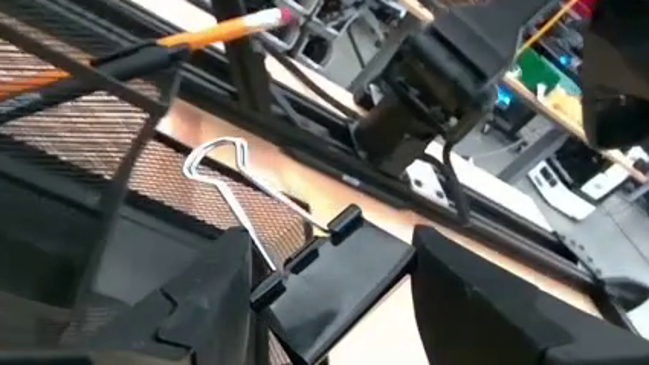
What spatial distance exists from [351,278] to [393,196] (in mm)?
369

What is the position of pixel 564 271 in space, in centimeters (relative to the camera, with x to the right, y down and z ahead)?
(27.8, 10.3, 60.6)

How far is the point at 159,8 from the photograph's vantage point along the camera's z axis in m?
0.41

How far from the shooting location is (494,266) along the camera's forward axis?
3.37 inches

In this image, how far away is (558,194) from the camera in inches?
163.67

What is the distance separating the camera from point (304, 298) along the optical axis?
103mm

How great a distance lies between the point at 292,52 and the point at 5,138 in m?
1.94

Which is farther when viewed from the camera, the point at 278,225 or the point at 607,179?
the point at 607,179

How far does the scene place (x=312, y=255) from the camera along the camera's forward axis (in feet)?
0.35

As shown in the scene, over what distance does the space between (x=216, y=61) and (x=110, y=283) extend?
0.732ft

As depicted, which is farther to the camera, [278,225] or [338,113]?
[338,113]

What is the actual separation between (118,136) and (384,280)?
0.15m

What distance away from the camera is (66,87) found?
18.3 cm

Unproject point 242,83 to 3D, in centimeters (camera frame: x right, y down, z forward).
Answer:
(-6.3, -7.6, 36.9)

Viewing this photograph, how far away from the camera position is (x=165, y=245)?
26.2 centimetres

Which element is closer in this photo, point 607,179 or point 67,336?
point 67,336

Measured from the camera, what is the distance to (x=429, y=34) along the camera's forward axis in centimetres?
40.1
